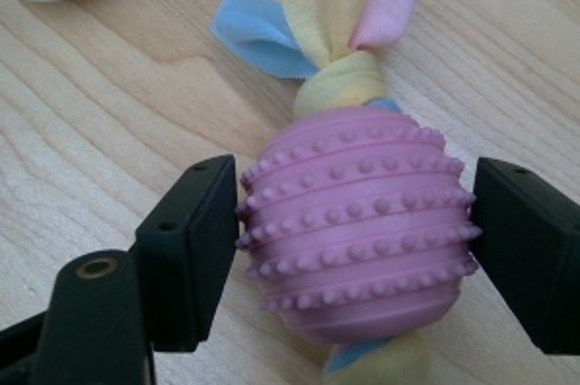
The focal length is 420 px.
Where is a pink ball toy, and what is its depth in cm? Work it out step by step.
Location: (357, 236)
Edge pixels: (322, 113), (391, 336)
Size in the image = √((391 - 322)² + (336 - 113)²) = 233 px
True size ≈ 4.3 cm
Depth = focal length × true size / size in the image = 420 × 4.3 / 233 = 7.8 cm
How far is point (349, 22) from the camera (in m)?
0.09
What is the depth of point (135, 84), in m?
0.14
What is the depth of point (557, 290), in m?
0.07
